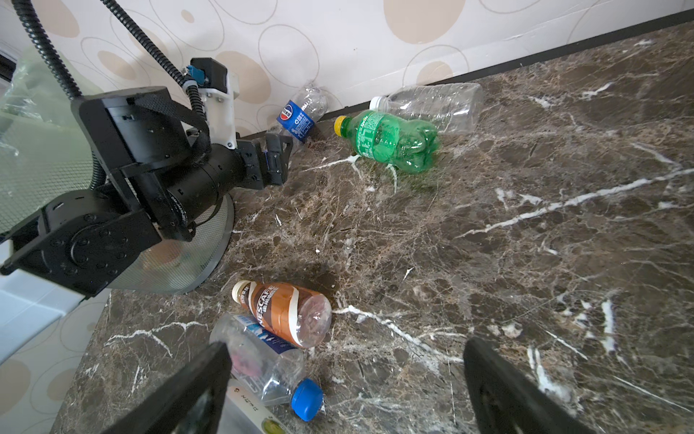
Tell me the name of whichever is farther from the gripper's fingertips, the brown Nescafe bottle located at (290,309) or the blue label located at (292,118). the blue label
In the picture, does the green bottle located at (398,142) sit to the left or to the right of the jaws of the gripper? right
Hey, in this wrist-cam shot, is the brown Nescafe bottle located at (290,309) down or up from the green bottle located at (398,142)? down
